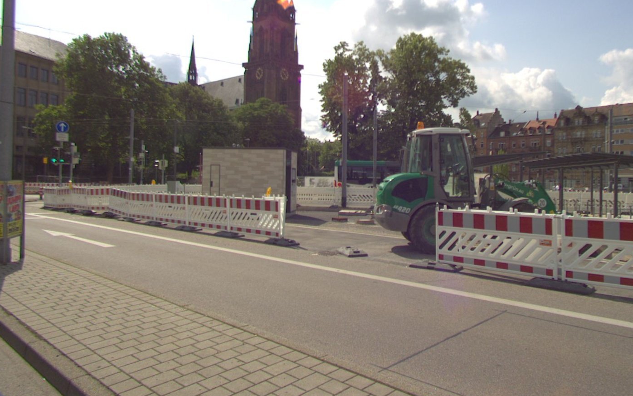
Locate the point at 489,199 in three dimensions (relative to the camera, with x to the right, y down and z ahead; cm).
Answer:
(391, 4, 1001)

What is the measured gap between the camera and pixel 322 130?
60.4 meters

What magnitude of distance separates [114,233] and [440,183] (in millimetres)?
9110

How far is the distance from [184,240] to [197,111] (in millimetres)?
61763

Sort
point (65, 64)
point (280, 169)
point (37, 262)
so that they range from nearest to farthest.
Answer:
point (37, 262) → point (280, 169) → point (65, 64)

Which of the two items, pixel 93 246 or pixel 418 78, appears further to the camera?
pixel 418 78

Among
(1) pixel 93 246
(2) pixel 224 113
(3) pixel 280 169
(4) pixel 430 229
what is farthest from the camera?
(2) pixel 224 113

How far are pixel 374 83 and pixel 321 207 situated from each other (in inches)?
1638

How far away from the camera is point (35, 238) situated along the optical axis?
11.5m

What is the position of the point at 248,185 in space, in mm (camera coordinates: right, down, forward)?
(-2936, -563, 19981)

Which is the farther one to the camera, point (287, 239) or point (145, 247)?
point (287, 239)

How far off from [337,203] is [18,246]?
1693 cm

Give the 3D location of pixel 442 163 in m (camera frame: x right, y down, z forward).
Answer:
(2.76, -0.72, 9.70)

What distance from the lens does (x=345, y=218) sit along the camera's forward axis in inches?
836

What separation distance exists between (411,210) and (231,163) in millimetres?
11964

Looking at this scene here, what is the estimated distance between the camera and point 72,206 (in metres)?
21.5

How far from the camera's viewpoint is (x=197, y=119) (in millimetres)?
72384

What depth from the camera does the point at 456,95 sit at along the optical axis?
5566 cm

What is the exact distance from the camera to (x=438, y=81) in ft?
185

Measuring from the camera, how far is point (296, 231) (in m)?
13.8

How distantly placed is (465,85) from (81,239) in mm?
53037

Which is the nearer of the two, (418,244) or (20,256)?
(20,256)

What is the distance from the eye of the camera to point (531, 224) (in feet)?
22.5
